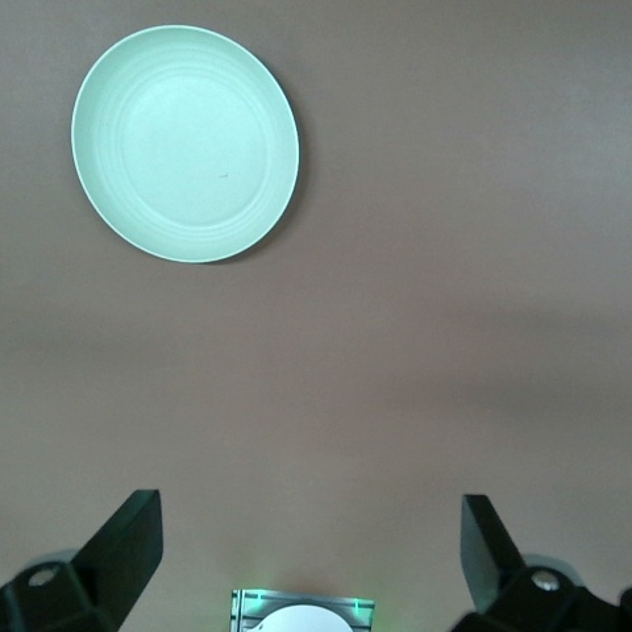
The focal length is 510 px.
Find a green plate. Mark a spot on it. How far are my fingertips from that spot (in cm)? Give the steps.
Where the fingertips would meet: at (316, 503), depth ≈ 16.4 cm
Green plate: at (186, 141), depth ≈ 52.4 cm
Forward = object depth - fingertip depth = 52.4 - 16.4 = 36.0 cm
Right of the fingertips ≈ -15.8 cm
Down from the fingertips ≈ -24.2 cm
Total distance = sqrt(forward^2 + right^2 + down^2) = sqrt(36.0^2 + (-15.8)^2 + (-24.2)^2) = 46.2 cm
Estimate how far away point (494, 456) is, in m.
0.615
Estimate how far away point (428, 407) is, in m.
0.600
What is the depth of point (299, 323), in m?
0.575
